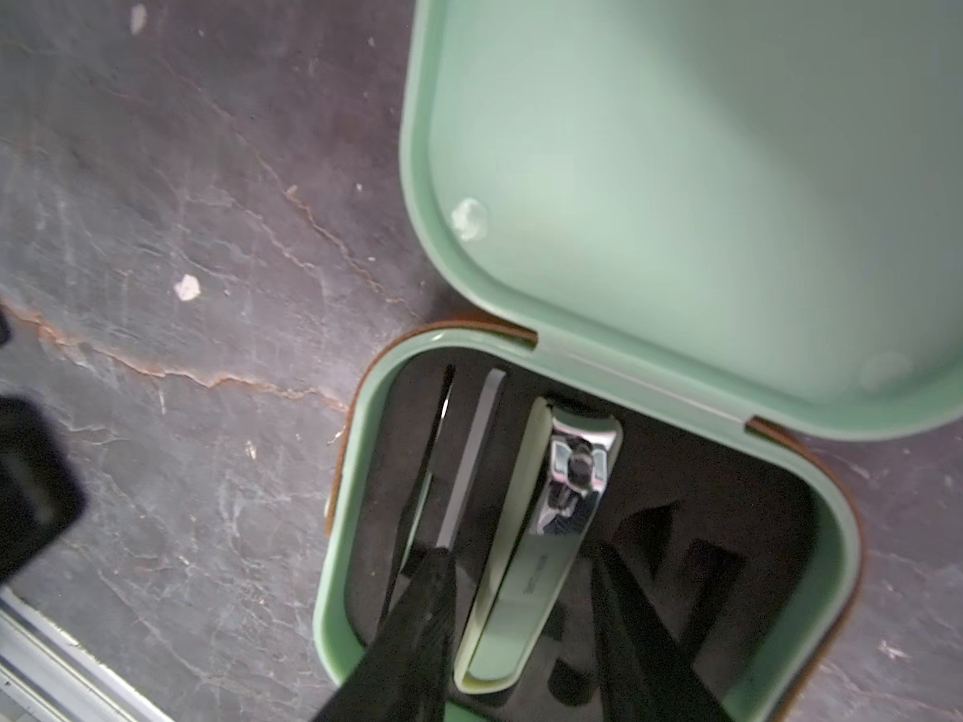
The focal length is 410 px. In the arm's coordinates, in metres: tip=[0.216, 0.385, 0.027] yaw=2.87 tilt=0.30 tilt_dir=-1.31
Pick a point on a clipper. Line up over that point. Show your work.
Clipper: pixel (575, 461)
Spot straight below the gripper: (530, 568)
Error right in the picture ≈ 0.010 m
Error up in the picture ≈ 0.028 m
Picture right, in the arm's axes = (cos(yaw), sin(yaw)) = (cos(2.87), sin(2.87)) = (-0.963, 0.268)
Picture up, in the arm's axes = (-sin(yaw), cos(yaw)) = (-0.268, -0.963)
Move = error right * picture right + error up * picture up = 0.010 * (-0.963, 0.268) + 0.028 * (-0.268, -0.963) = (-0.017, -0.024) m
Goal = tip + move = (0.216, 0.385) + (-0.017, -0.024) = (0.199, 0.361) m
Distance to move = sqrt((-0.017)^2 + (-0.024)^2) = 0.029 m
Already lined up (within 0.02 m)? 0.029 >= 0.02, so no
